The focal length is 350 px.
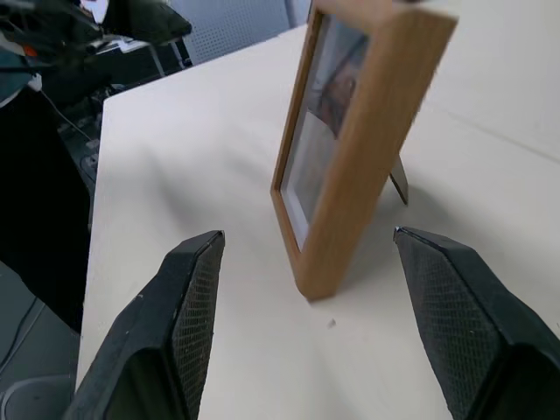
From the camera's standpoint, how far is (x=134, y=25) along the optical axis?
0.832 ft

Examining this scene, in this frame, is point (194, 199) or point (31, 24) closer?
point (31, 24)

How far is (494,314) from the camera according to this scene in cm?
6.0

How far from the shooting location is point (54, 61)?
0.215 metres

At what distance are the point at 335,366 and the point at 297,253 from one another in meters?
0.073

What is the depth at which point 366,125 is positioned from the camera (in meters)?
0.153

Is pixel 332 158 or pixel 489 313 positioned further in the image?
pixel 332 158

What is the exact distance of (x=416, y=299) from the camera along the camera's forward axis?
89mm

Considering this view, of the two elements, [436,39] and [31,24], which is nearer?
[436,39]

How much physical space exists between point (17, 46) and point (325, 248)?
0.226 meters

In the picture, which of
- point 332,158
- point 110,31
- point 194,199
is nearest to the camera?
point 332,158

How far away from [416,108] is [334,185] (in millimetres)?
50

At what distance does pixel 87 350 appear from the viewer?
0.249 m

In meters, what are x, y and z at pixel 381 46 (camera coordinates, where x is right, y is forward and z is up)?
(0.041, 0.136, 0.065)

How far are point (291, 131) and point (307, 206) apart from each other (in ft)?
0.260

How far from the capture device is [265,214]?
30.4cm

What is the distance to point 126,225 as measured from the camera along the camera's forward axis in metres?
0.348

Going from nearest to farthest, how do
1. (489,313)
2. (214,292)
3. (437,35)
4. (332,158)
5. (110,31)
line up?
(489,313), (214,292), (437,35), (332,158), (110,31)

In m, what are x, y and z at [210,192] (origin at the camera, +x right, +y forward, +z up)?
(-0.067, 0.350, 0.018)

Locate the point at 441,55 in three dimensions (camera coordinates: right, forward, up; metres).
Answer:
(0.066, 0.138, 0.062)

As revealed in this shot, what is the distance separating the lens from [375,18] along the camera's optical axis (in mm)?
139

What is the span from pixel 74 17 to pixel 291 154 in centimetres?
17.0

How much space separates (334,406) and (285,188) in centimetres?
17.3
